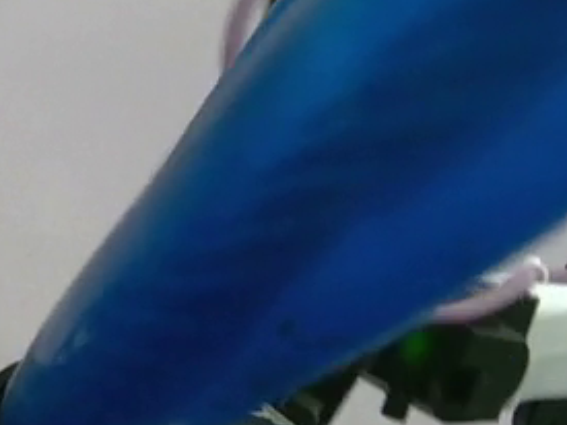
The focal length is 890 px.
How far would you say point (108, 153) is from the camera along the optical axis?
0.991 m

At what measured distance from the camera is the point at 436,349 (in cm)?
36.1

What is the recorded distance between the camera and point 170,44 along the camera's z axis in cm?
98.1

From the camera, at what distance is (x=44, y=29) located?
3.353 feet

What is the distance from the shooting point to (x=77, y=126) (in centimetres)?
100.3

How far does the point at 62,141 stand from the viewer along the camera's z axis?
1.006m

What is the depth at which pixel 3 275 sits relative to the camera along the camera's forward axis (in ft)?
3.331
